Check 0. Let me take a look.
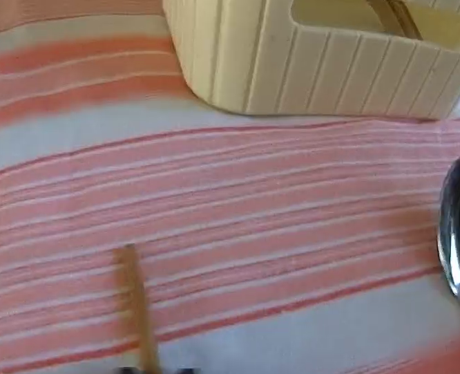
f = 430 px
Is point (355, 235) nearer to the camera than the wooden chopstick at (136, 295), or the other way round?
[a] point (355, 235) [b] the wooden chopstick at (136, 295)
[b]
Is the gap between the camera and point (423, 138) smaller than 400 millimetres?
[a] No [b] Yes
[b]
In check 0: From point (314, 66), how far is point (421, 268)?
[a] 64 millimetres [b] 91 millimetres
[b]
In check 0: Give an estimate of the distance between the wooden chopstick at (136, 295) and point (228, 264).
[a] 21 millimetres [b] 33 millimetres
[b]
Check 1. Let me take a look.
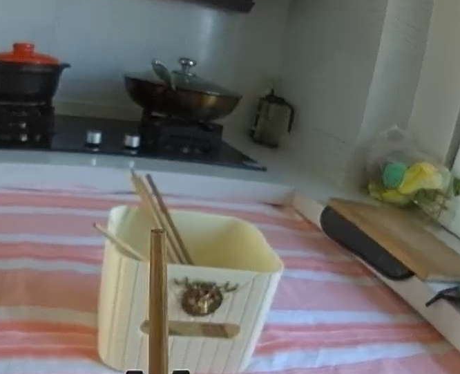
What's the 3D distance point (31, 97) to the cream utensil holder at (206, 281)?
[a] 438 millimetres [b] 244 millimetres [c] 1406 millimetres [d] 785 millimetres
[d]
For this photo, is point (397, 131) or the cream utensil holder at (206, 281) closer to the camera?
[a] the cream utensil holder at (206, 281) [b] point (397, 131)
[a]
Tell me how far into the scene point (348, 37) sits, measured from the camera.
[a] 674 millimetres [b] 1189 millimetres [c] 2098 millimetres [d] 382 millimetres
[b]
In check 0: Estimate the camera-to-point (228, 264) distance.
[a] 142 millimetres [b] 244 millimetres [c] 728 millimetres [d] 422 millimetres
[a]
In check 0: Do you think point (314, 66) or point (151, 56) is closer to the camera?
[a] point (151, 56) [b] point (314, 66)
[b]
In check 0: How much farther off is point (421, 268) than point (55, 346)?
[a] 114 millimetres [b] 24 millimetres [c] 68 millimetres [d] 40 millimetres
[d]
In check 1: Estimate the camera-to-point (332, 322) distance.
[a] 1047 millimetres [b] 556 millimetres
[b]
